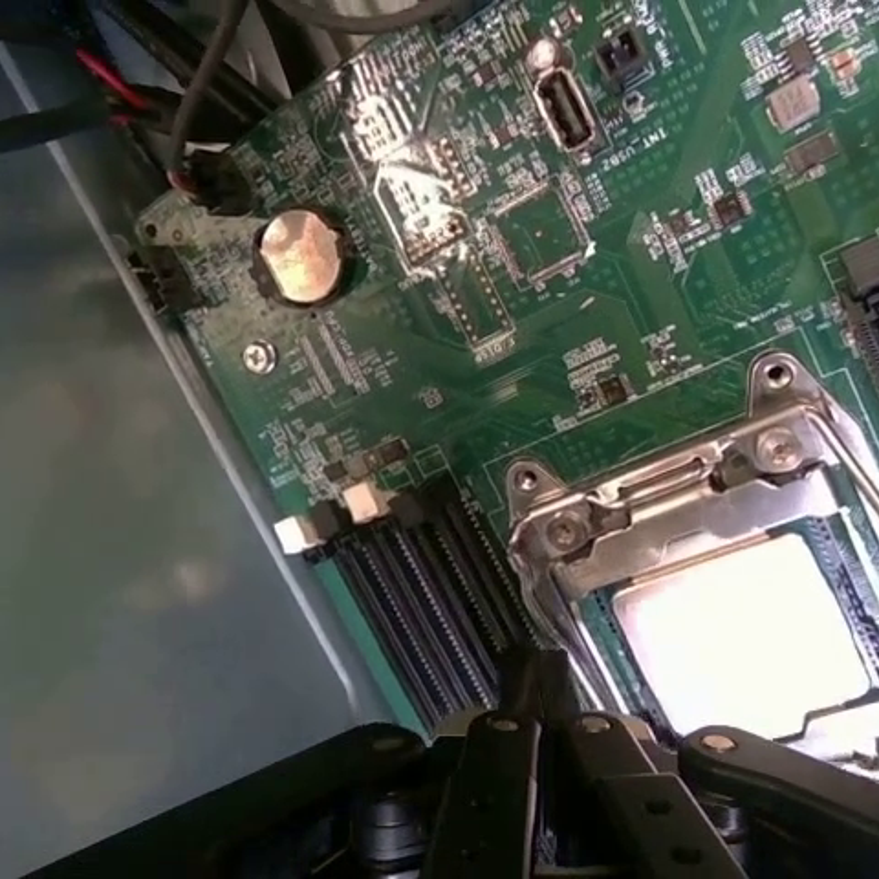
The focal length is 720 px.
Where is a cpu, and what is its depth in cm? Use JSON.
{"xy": [744, 632], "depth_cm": 14.8}
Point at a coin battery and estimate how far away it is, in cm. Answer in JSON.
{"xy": [299, 253], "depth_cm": 15.8}
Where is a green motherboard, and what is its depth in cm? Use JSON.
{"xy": [500, 275], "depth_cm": 15.1}
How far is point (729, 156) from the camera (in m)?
0.13
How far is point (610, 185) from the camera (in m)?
0.14
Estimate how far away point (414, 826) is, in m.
0.10
